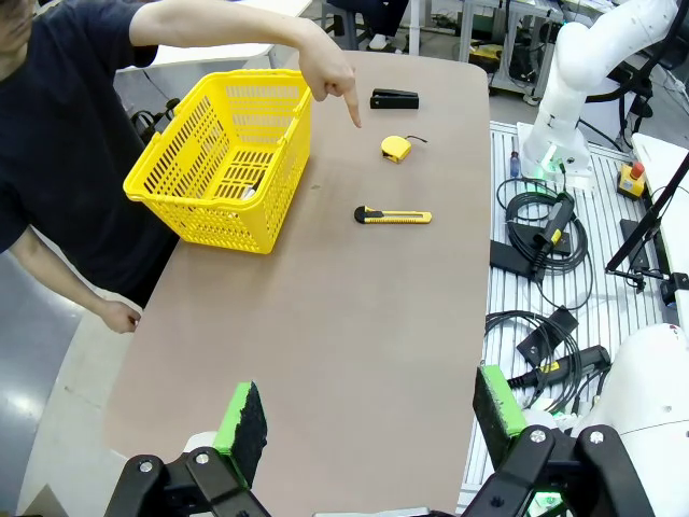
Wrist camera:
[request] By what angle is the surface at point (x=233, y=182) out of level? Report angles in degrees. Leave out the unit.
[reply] 1
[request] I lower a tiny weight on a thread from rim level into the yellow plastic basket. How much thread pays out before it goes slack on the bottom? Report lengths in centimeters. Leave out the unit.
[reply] 18.6
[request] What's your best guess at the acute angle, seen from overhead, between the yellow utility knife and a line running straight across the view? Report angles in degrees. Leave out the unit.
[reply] 7
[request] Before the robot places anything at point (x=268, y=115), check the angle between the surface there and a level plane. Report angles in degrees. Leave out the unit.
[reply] 89
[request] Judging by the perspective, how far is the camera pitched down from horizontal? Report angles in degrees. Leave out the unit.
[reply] 58
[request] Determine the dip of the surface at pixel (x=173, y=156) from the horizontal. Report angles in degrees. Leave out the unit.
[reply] 82
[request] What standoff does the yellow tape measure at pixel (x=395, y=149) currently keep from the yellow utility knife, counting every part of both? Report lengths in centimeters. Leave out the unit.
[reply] 13.4
